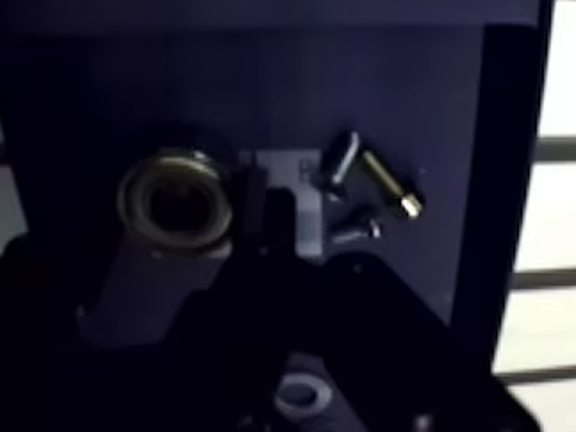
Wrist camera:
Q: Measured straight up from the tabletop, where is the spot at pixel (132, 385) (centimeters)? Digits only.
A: 10.2
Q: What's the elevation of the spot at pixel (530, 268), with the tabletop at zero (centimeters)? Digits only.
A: 0.0
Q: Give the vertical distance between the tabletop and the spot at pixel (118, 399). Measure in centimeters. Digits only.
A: 10.5
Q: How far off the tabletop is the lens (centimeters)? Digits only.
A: 16.5
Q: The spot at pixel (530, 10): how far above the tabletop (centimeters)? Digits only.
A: 3.0
